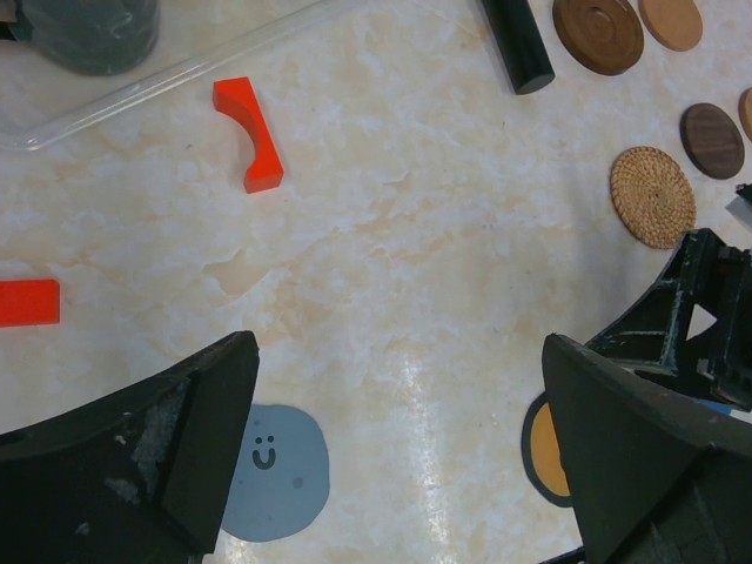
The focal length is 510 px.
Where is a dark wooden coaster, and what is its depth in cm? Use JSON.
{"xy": [711, 134], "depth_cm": 55.2}
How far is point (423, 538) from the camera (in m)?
0.353
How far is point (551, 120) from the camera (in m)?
0.480
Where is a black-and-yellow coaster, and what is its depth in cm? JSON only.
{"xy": [542, 451], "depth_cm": 39.9}
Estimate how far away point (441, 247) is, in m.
0.408
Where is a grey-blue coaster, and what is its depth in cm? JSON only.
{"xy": [279, 492], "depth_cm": 32.5}
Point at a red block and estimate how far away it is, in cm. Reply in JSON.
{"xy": [12, 302], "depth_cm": 28.8}
